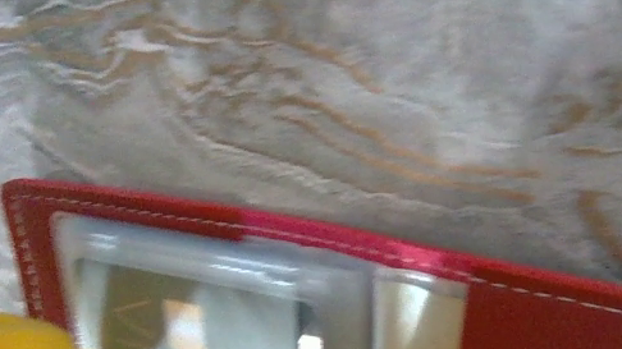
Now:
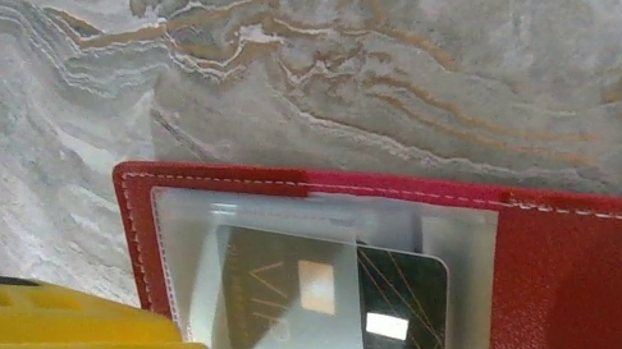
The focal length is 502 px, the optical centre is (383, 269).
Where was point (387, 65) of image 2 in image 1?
[295, 83]
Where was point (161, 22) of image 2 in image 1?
[19, 21]
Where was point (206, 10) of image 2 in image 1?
[73, 10]
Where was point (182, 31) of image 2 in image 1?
[45, 33]
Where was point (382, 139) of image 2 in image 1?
[294, 170]
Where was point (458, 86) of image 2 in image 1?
[380, 110]
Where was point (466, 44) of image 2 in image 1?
[387, 60]
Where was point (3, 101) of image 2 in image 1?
out of view
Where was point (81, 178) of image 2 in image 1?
out of view
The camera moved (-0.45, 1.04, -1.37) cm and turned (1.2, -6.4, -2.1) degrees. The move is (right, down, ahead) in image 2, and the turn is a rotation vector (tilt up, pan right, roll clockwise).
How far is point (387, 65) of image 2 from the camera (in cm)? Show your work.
In image 1: (295, 83)
Lens distortion: small
With the camera's turn undone = (295, 83) rotated by (-1.2, 6.4, 2.1) degrees = (359, 95)
Disparity in y = 95 - 65 = 30 px
Pixels from centre = 95 - 269 = -174 px
Depth = (focal length * move down - pixels from centre * move ahead) / disparity = (502 * 1.04 - (-174) * (-1.37)) / 30 = (522.08 - 238.38) / 30 = 283.7 / 30 = 9.5 cm
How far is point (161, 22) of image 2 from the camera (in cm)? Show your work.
In image 1: (19, 21)
Lens distortion: small
With the camera's turn undone = (19, 21) rotated by (-1.2, 6.4, 2.1) degrees = (110, 39)
Disparity in x = 110 - 161 = -51 px
Pixels from centre = 110 - 383 = -273 px
Depth = (focal length * move right - pixels from centre * move ahead) / disparity = (502 * (-0.45) - (-273) * (-1.37)) / (-51) = (-225.9 - 374.01) / (-51) = -599.91 / (-51) = 11.8 cm
